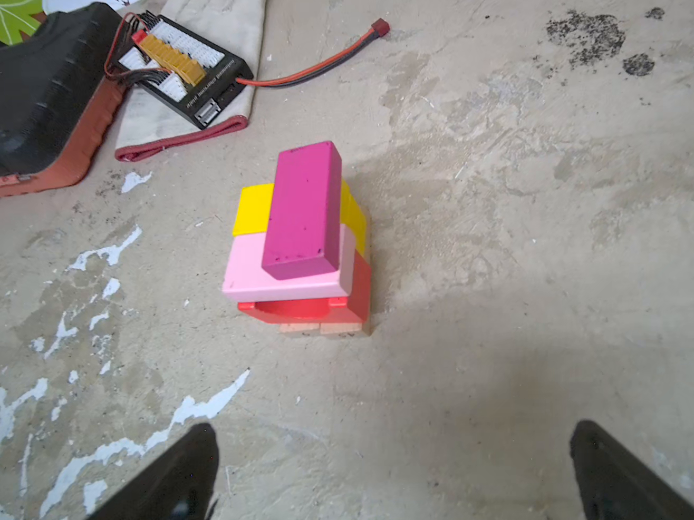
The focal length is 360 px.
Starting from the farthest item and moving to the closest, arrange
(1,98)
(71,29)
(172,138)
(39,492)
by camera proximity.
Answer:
(71,29), (1,98), (172,138), (39,492)

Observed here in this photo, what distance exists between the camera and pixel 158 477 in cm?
8.5

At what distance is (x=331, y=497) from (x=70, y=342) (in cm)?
22.5

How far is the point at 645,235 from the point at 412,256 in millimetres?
125

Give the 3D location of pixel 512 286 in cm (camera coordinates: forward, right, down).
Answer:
(18.4, 9.0, 1.4)

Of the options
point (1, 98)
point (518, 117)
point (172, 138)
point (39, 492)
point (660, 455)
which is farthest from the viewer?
point (1, 98)

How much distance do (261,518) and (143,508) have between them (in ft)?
0.440

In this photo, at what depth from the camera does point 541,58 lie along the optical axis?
0.235 meters

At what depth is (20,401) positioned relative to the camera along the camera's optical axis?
283 mm

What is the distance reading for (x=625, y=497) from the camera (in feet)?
0.216

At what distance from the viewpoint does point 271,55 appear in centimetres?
35.2

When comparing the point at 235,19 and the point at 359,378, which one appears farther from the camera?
the point at 235,19

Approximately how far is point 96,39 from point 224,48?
125mm

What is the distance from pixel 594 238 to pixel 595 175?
0.129ft

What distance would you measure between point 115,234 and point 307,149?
0.225m

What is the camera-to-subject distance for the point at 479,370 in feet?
0.579

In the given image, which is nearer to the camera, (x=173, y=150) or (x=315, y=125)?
(x=315, y=125)

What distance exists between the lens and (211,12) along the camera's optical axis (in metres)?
0.391

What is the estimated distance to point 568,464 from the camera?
0.149 m

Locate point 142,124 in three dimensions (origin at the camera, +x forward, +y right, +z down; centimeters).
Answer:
(35.3, -18.7, -11.9)

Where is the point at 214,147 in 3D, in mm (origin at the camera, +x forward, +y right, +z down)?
(322, -111, -92)

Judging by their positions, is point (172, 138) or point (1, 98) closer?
point (172, 138)

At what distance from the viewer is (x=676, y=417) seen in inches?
5.49
